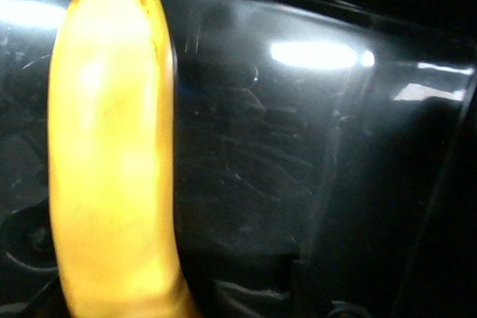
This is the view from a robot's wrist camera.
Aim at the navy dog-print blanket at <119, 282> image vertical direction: No navy dog-print blanket visible.
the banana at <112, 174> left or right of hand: left
